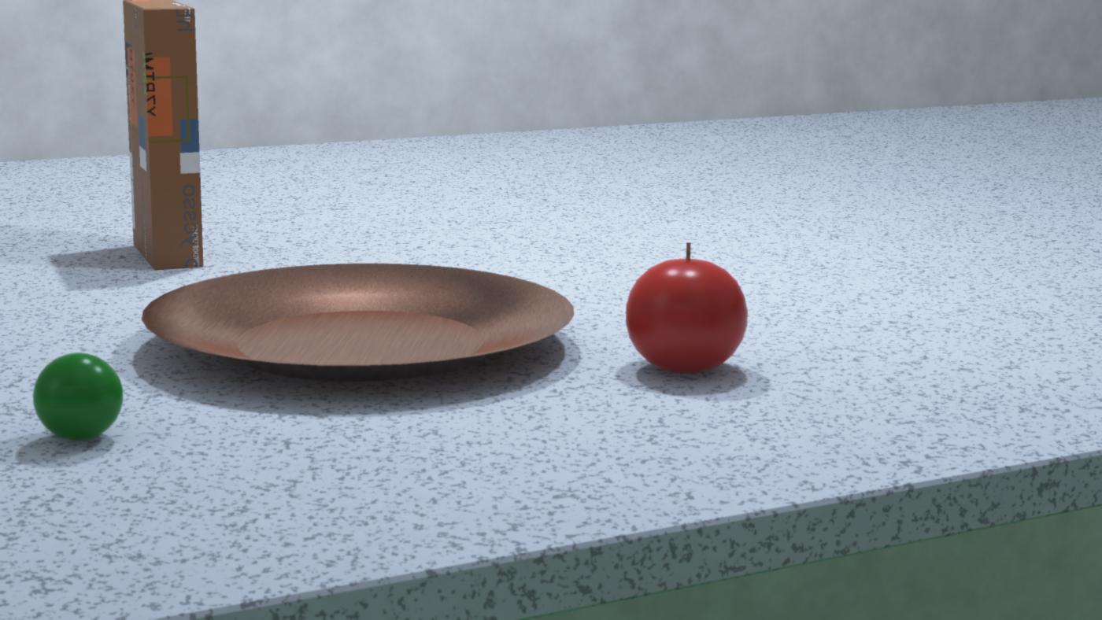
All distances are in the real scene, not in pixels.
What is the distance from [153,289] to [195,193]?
0.295 ft

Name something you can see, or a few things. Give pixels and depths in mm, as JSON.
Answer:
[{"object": "plate", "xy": [358, 319], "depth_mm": 1098}]

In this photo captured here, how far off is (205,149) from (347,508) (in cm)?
106.6

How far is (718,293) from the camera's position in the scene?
38.34 inches

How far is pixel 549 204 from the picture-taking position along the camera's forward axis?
1511 millimetres

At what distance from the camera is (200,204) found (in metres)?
1.244

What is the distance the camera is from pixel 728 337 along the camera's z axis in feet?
3.208

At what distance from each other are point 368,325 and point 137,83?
296mm

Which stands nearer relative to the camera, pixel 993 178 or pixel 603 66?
pixel 993 178

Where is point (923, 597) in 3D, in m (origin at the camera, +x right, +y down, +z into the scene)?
(0.500, 0.386, 2.378)

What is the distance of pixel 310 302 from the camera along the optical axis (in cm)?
112.1

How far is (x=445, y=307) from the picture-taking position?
1116 mm

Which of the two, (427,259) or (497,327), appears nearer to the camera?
(497,327)

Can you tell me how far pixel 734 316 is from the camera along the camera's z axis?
3.208ft

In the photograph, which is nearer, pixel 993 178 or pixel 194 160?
pixel 194 160

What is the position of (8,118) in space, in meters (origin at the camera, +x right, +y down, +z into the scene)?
(-0.517, -0.183, 1.689)

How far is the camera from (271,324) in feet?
3.548

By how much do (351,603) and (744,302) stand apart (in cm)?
36.7
